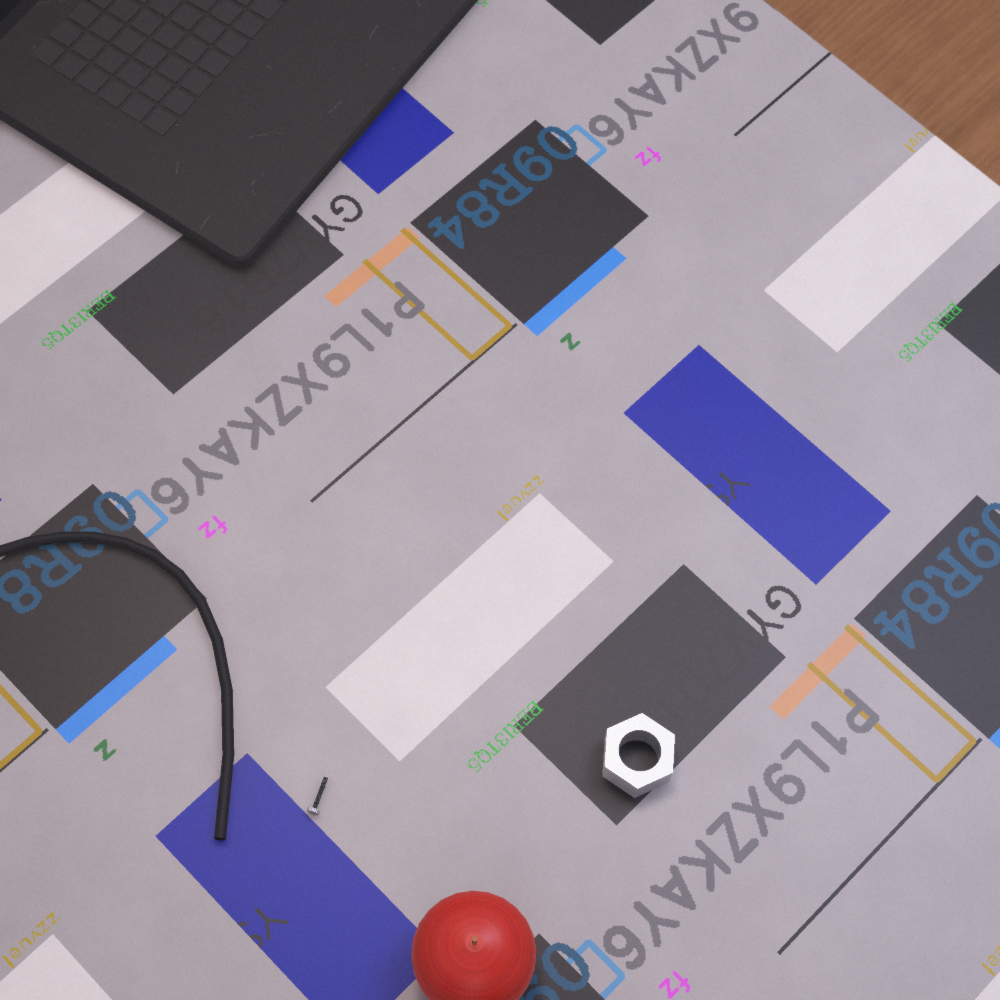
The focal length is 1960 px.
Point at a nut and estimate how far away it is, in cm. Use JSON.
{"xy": [648, 735], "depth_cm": 112.2}
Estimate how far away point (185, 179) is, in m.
1.268
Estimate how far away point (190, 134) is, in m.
1.282
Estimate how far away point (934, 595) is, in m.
1.176
